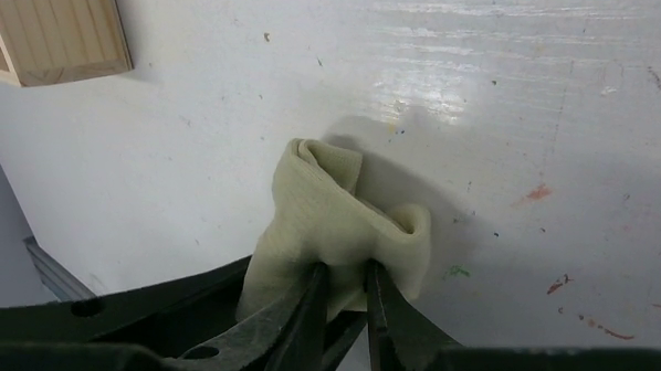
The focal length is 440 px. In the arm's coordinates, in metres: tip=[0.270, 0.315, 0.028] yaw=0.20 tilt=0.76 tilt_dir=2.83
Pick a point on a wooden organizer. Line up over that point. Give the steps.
Wooden organizer: pixel (60, 22)
Spot straight below the gripper: (346, 273)
Gap right in the picture ≈ -0.150 m
Gap up in the picture ≈ 0.072 m
Picture right, in the arm's axes = (cos(yaw), sin(yaw)) = (cos(0.20), sin(0.20)) = (0.980, 0.199)
Picture up, in the arm's axes = (-sin(yaw), cos(yaw)) = (-0.199, 0.980)
Move = gap right × picture right + gap up × picture up = -0.150 × (0.980, 0.199) + 0.072 × (-0.199, 0.980) = (-0.161, 0.041) m
New position = tip + move = (0.270, 0.315) + (-0.161, 0.041) = (0.109, 0.356) m
Length of the move = √((-0.161)² + 0.041²) = 0.166 m
Already lined up (within 0.02 m)? 0.166 ≥ 0.02, so no
